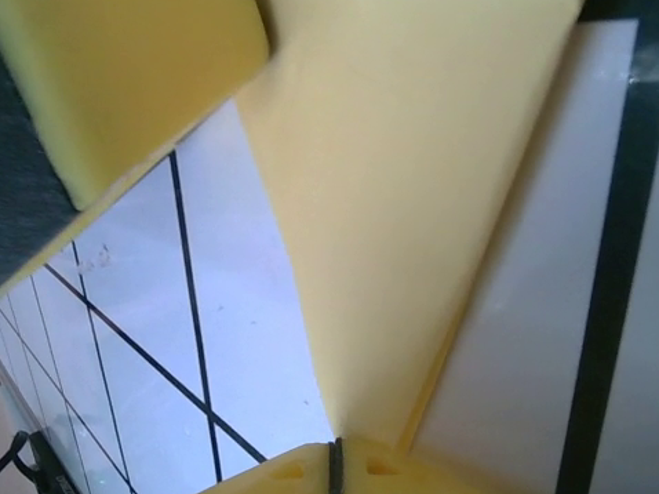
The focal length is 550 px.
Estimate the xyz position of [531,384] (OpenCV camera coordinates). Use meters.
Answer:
(0.026, 0.017, 0.069)

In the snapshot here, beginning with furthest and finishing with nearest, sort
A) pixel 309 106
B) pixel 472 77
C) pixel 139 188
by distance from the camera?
1. pixel 139 188
2. pixel 309 106
3. pixel 472 77

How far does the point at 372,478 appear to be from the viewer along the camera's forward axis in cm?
7.5

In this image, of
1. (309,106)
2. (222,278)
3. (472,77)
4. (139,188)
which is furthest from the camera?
(139,188)

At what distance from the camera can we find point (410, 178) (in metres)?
0.07

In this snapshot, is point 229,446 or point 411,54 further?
point 229,446

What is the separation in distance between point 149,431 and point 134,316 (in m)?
0.06

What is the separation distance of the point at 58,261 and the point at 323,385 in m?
0.19

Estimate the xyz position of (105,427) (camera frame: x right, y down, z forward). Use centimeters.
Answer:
(-11.2, 9.0, 26.5)

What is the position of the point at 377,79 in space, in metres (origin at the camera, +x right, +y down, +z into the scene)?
(0.006, -0.022, 0.073)

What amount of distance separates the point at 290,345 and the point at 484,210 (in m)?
0.06

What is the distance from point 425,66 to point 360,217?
2.4cm

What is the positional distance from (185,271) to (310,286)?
55mm

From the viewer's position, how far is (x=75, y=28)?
0.212ft

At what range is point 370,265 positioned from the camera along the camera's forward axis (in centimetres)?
8.3

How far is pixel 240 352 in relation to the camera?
0.13m

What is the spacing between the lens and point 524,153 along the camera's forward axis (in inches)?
2.41

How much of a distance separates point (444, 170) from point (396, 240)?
1.4 centimetres

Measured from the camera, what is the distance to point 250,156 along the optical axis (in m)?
0.10

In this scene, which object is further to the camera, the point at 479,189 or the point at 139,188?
the point at 139,188

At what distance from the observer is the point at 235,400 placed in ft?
0.46

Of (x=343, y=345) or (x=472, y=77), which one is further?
(x=343, y=345)

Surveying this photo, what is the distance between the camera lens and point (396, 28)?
6.8 centimetres
